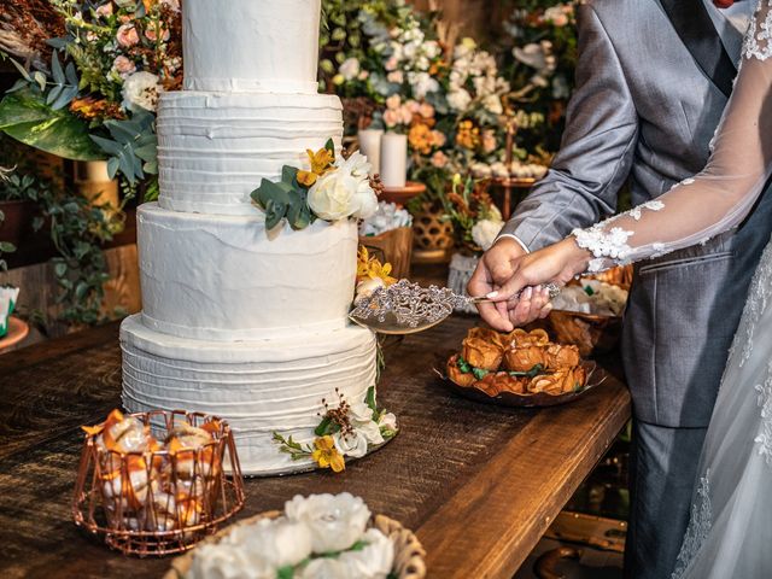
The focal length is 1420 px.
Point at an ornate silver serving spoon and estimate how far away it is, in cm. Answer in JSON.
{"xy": [411, 306], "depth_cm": 177.4}
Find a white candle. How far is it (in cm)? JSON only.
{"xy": [393, 159], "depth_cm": 284.2}
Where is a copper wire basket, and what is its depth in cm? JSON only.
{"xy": [158, 489], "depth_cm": 145.7}
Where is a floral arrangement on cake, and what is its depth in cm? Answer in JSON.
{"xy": [320, 191], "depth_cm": 163.6}
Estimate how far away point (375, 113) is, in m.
3.24
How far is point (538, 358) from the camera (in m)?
1.97
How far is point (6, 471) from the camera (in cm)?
166.4
